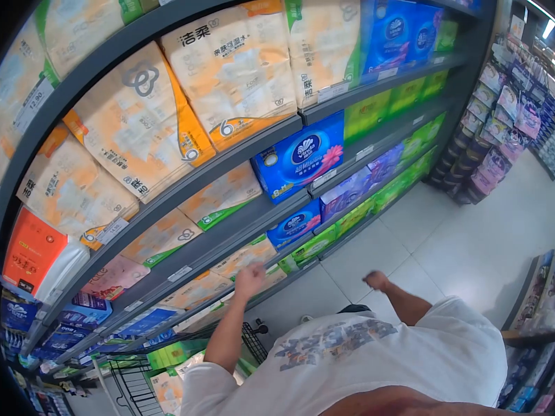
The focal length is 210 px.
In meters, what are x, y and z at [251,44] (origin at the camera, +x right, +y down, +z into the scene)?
(-0.051, -0.277, 0.282)

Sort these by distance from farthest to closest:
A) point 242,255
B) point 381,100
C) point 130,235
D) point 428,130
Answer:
point 428,130
point 242,255
point 381,100
point 130,235

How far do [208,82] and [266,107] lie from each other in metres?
0.141

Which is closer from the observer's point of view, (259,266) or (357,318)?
(357,318)

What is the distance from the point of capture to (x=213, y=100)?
33.5cm

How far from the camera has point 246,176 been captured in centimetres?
66.9

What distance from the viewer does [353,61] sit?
413 mm

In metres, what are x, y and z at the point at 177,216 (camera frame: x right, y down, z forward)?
(-0.324, 0.027, 0.637)

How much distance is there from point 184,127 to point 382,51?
501 mm

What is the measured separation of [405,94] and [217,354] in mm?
1149

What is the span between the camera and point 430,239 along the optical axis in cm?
134.8

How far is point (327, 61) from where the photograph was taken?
378mm

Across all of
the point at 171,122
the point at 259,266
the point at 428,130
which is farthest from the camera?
the point at 428,130

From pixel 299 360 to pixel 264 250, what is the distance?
0.705 m

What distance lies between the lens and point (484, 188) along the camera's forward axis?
101.2 centimetres

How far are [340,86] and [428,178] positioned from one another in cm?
158.9

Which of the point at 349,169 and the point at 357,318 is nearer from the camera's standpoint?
the point at 357,318

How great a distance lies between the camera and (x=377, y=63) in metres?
0.423

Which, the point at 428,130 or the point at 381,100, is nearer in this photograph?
the point at 381,100

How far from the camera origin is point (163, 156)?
0.358m

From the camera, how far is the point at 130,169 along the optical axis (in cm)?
33.0

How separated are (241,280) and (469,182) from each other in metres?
1.725

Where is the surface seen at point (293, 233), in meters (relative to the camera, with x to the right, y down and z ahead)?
(0.071, 0.115, 0.973)
